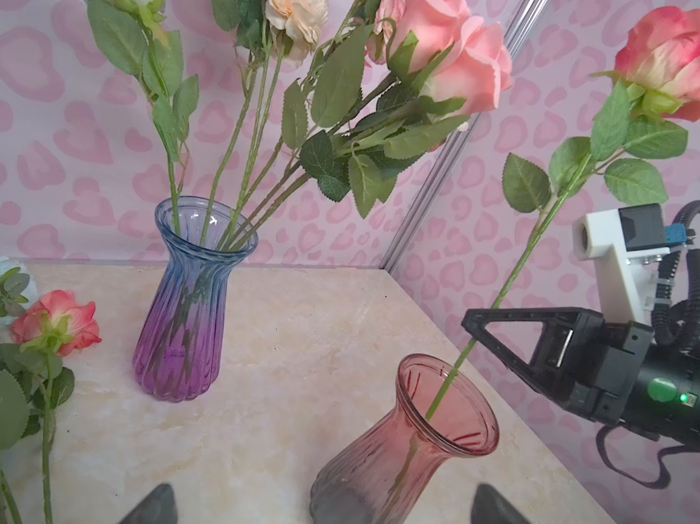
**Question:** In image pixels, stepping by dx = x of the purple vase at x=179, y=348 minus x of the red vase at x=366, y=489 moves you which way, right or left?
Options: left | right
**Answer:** left

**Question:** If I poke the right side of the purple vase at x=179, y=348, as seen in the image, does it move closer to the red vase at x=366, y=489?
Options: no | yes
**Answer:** no

